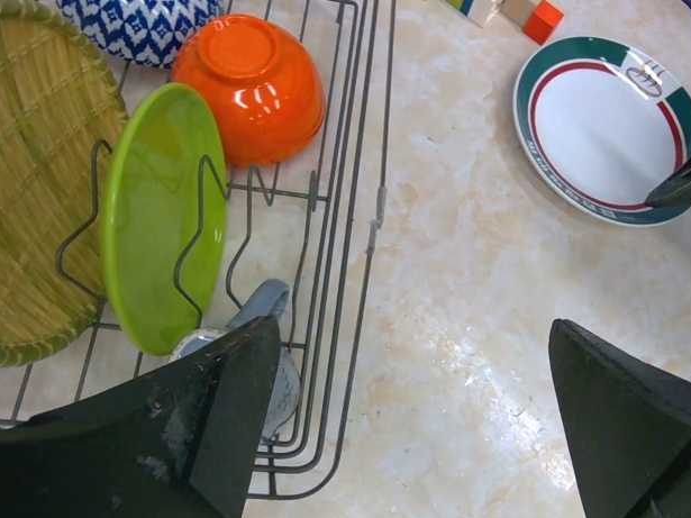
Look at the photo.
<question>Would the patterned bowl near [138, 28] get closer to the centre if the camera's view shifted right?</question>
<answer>No.</answer>
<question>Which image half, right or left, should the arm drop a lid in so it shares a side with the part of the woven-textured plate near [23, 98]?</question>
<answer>Left.</answer>
